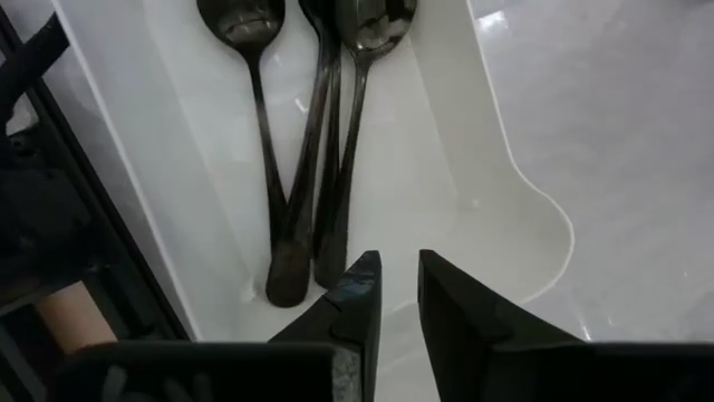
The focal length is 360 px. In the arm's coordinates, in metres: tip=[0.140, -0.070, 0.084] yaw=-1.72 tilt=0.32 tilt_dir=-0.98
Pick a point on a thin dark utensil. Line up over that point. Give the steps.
Thin dark utensil: pixel (288, 277)
Going straight down, the gripper lands at: (340, 218)
Offset right in the picture ~ -0.029 m
Offset up in the picture ~ -0.029 m
Picture right, in the arm's axes = (cos(yaw), sin(yaw)) = (cos(-1.72), sin(-1.72)) = (-0.149, -0.989)
Picture up, in the arm's axes = (-sin(yaw), cos(yaw)) = (0.989, -0.149)
Move = offset right * picture right + offset up * picture up = -0.029 * (-0.149, -0.989) + (-0.029) * (0.989, -0.149) = (-0.024, 0.033) m
New position = tip + move = (0.140, -0.070) + (-0.024, 0.033) = (0.116, -0.037) m
Distance to move = sqrt((-0.024)**2 + 0.033**2) = 0.041 m
Already lined up (within 0.02 m)? 0.041 >= 0.02, so no
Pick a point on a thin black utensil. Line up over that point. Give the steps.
Thin black utensil: pixel (243, 21)
Going straight down, the gripper lands at: (340, 218)
Offset right in the picture ~ -0.046 m
Offset up in the picture ~ 0.097 m
Picture right, in the arm's axes = (cos(yaw), sin(yaw)) = (cos(-1.72), sin(-1.72)) = (-0.149, -0.989)
Picture up, in the arm's axes = (-sin(yaw), cos(yaw)) = (0.989, -0.149)
Move = offset right * picture right + offset up * picture up = -0.046 * (-0.149, -0.989) + 0.097 * (0.989, -0.149) = (0.103, 0.031) m
New position = tip + move = (0.140, -0.070) + (0.103, 0.031) = (0.243, -0.039) m
Distance to move = sqrt(0.103**2 + 0.031**2) = 0.108 m
Already lined up (within 0.02 m)? 0.108 >= 0.02, so no
